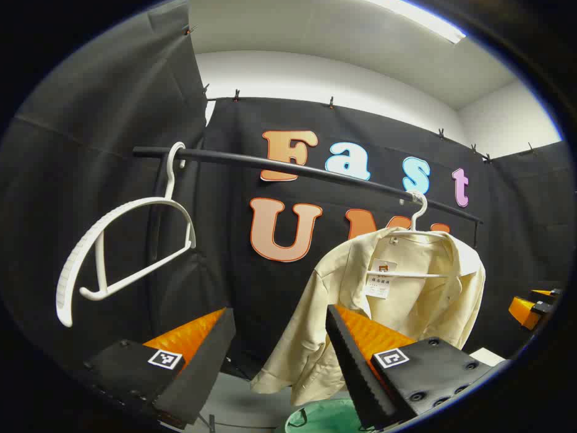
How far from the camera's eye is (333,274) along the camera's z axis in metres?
0.398

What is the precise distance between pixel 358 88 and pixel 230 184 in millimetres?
1205

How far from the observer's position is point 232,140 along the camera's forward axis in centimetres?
99.7

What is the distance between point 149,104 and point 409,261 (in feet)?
2.878

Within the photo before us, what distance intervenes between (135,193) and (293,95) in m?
1.104

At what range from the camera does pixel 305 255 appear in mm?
935

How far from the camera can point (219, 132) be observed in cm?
99.3

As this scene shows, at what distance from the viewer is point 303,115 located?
1.020 metres

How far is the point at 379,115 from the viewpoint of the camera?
101.4 cm

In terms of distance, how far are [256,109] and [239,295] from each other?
4.035 ft

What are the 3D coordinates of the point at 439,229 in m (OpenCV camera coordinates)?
(0.884, 0.082, 0.907)

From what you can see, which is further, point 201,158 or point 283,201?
point 283,201

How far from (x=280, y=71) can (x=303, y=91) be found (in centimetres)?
30.8

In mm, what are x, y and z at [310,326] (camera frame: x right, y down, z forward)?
(49, 265, 358)

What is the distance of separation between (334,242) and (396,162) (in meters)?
0.629

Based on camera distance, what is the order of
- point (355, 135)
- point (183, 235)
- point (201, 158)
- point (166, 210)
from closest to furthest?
point (201, 158) → point (166, 210) → point (183, 235) → point (355, 135)

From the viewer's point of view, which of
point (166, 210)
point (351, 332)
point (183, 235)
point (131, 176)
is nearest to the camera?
point (351, 332)

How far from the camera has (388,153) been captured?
3.202ft

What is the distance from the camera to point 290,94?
3.427ft

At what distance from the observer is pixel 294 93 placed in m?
1.046

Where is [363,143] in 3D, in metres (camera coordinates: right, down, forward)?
(0.424, -0.464, 0.990)

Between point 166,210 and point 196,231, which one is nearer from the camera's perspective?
point 166,210

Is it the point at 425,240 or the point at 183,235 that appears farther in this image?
the point at 183,235
